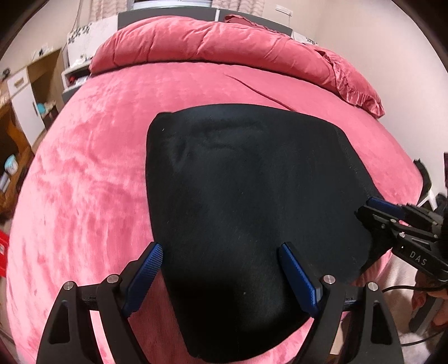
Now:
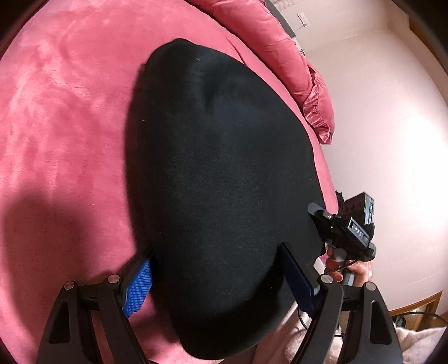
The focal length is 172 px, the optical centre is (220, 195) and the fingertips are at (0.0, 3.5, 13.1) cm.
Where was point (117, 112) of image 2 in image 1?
[140, 184]
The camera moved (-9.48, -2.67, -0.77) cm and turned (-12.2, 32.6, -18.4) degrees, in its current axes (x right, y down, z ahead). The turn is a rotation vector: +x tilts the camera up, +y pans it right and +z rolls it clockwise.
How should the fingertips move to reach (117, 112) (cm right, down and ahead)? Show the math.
Match in image 1: (140, 184)
Lens distortion: noticeable, but triangulation still works here
Corrected for the turn = (140, 184) rotated by (12.2, -32.6, 18.4) degrees = (-40, 54)
Disparity in x = -40 − 117 = -157 px
Pixels from centre = -40 − 220 = -260 px
Depth = (focal length × move right − pixels from centre × move ahead) / disparity = (172 × (-9.48) − (-260) × (-0.77)) / (-157) = (-1630.56 − 200.2) / (-157) = -1830.76 / (-157) = 11.7 cm
Right of the camera ≈ -8.9 cm
Down from the camera ≈ -7.1 cm
Offset = (right, down, depth) − fingertips = (-8.9, -7.1, 11.7) − (0.0, 3.5, 13.1) = (-8.9, -10.6, -1.4) cm
Between the fingers? no
